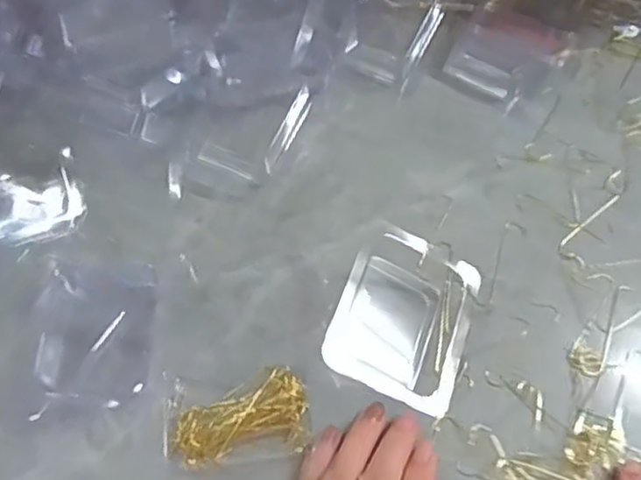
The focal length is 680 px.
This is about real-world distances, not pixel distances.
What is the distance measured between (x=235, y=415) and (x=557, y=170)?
10.28 inches

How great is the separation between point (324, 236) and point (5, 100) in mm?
246

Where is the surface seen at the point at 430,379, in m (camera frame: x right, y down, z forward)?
(0.061, 0.077, 0.379)

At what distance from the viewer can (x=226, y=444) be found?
358 mm

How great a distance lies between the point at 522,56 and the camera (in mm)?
491

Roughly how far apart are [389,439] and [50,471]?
180 mm

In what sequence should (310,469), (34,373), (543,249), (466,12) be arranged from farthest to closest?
(466,12), (543,249), (34,373), (310,469)

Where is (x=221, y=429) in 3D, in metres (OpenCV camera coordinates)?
(-0.052, 0.100, 0.362)

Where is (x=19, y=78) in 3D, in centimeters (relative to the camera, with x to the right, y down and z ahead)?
(-20.7, -11.1, 47.1)

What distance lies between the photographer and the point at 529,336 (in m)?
0.40

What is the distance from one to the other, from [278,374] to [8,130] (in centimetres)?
26.8

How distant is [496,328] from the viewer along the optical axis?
1.302ft

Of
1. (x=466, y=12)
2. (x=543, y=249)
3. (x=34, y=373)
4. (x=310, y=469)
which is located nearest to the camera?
(x=310, y=469)

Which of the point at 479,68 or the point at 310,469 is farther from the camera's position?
the point at 479,68

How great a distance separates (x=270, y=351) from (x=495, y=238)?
6.16 inches

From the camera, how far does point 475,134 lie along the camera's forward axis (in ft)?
1.54

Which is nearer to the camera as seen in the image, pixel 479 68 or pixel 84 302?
pixel 84 302

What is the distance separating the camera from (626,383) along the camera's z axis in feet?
1.24

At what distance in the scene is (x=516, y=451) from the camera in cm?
36.0

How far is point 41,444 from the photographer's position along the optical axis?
0.37 meters

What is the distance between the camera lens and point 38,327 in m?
0.39

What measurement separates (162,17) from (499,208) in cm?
25.3

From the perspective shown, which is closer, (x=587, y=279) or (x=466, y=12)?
(x=587, y=279)
